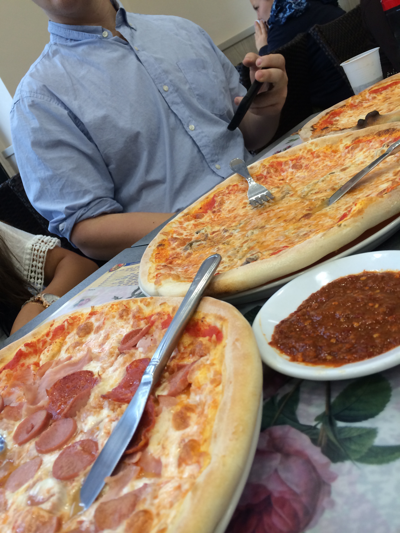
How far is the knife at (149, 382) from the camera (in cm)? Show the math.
Opposite edges: (218, 254), (83, 506)
Physical size parallel to the image plane ≈ 19.3 cm
Apparent size = √((218 − 83)² + (506 − 254)²) = 286 px
Focal length ≈ 460 px
Distance from the camera = focal length × physical size / apparent size = 460 × 19.3 / 286 = 31.0 cm
